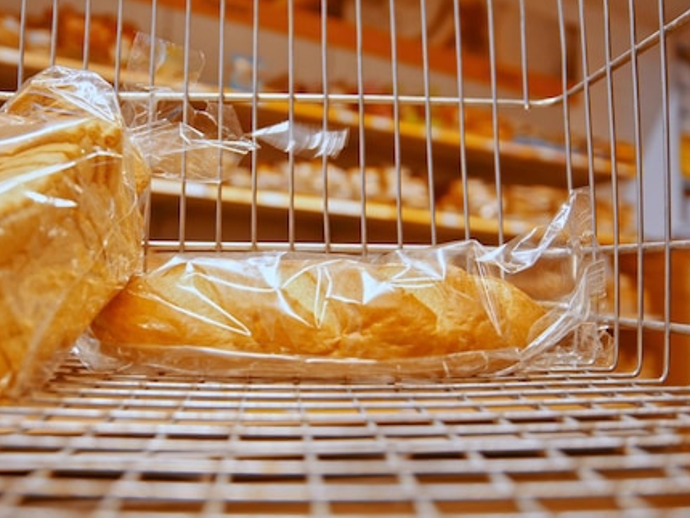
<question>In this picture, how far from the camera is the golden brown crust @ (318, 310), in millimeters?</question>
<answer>426 millimeters</answer>
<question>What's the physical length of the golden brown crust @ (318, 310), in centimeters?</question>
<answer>24.0 centimeters</answer>
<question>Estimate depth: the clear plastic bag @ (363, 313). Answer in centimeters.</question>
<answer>42.4 centimeters</answer>
